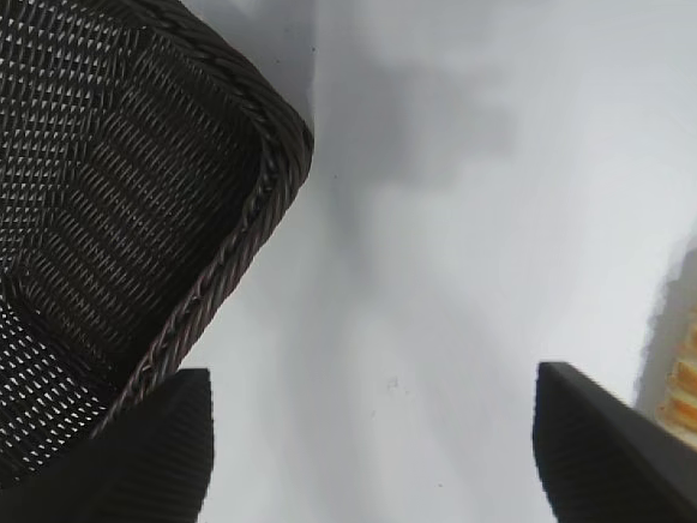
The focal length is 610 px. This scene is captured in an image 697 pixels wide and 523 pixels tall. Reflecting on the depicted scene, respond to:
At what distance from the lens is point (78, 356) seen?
0.381 metres

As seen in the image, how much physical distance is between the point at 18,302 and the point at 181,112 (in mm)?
165

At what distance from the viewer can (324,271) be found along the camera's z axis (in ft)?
1.084

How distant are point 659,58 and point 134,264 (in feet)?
0.940

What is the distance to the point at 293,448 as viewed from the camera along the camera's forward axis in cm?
34.9

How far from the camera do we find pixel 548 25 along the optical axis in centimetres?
27.4

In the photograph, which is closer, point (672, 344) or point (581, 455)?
point (581, 455)

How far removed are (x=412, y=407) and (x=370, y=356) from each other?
0.110 feet

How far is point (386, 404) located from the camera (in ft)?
1.065

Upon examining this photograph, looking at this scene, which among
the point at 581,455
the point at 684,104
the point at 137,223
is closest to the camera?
the point at 581,455

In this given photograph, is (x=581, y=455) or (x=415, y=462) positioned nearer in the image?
(x=581, y=455)

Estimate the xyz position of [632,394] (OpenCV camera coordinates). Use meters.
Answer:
(0.127, 0.059, 0.276)

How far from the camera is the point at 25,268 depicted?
1.267ft

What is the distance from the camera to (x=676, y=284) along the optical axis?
264 mm

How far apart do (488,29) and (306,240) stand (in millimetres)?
139

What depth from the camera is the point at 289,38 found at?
32.7cm

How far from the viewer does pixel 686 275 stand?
262 mm

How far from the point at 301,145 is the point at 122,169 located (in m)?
0.126

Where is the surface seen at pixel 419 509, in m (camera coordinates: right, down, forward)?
(0.037, 0.129, 0.324)

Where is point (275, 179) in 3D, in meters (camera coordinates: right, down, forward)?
(-0.034, -0.038, 0.282)

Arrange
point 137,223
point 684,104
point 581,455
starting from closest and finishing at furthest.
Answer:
1. point 581,455
2. point 684,104
3. point 137,223

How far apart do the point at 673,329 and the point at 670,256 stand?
32mm
